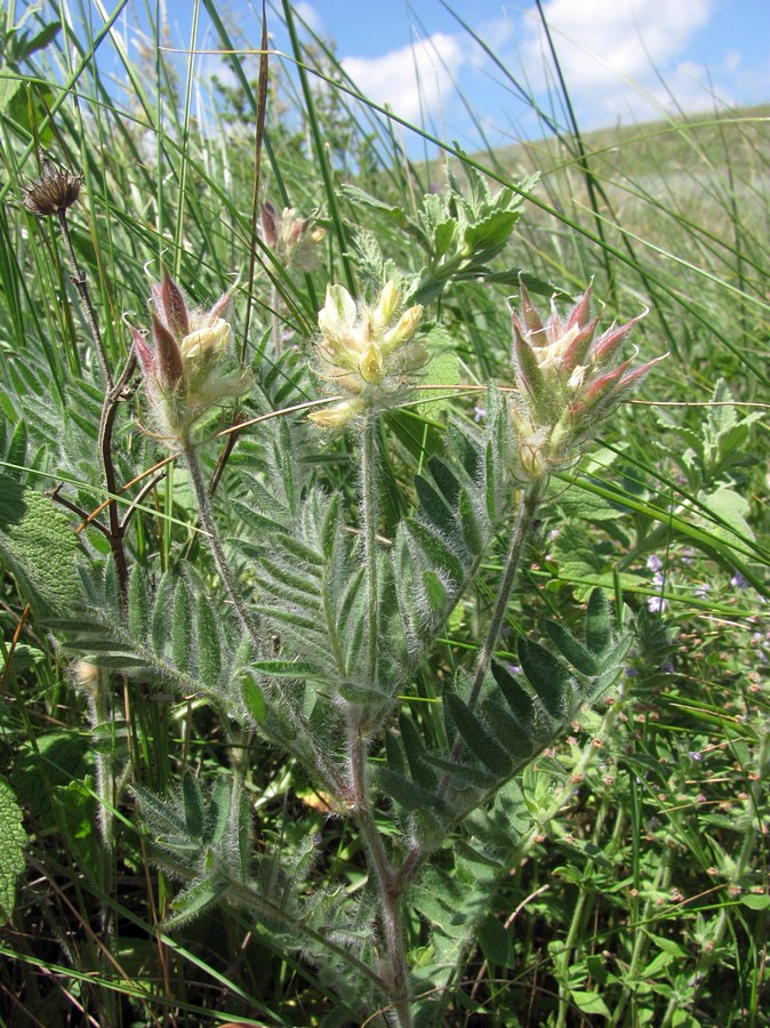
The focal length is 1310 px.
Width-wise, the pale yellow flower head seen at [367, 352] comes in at 0.7 in.
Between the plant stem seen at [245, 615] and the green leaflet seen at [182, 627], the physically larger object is the plant stem.
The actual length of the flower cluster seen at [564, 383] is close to 1.3 in.
